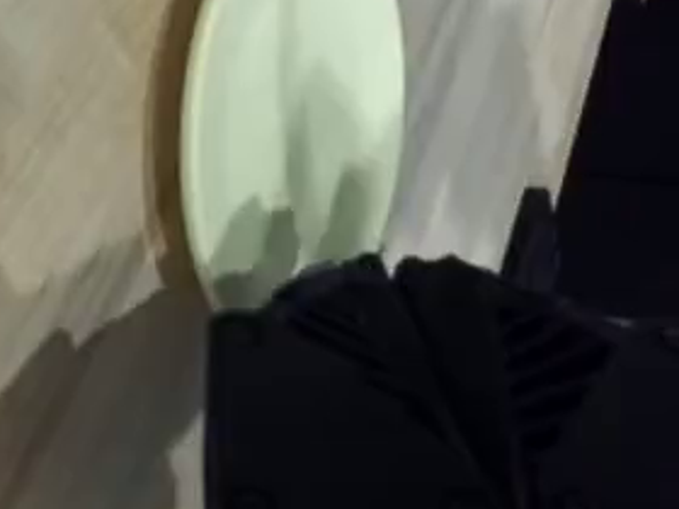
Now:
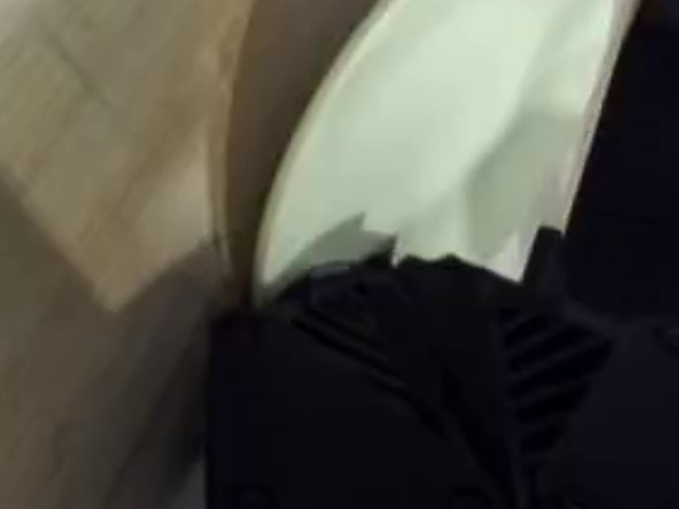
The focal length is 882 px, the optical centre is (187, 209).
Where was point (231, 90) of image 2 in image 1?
[132, 63]
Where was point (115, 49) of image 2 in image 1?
out of view
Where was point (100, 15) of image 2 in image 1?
out of view
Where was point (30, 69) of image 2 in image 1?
out of view
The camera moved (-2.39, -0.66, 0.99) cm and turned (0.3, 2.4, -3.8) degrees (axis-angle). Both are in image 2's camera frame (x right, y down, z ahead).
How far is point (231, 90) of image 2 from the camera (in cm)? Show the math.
Match in image 1: (132, 63)
Lens distortion: small
Corrected for the turn = (132, 63) rotated by (-0.3, -2.4, 3.8) degrees = (105, 63)
Disparity in x = 105 - 231 = -126 px
Pixels from centre = 105 - 187 = -82 px
Depth = (focal length * move right - pixels from centre * move ahead) / disparity = (882 * (-2.39) - (-82) * 0.99) / (-126) = (-2107.98 - (-81.18)) / (-126) = -2026.8 / (-126) = 16.1 cm
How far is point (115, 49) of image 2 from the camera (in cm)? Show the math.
Match in image 1: out of view, so can't triangulate
Depth ~ 12.9 cm
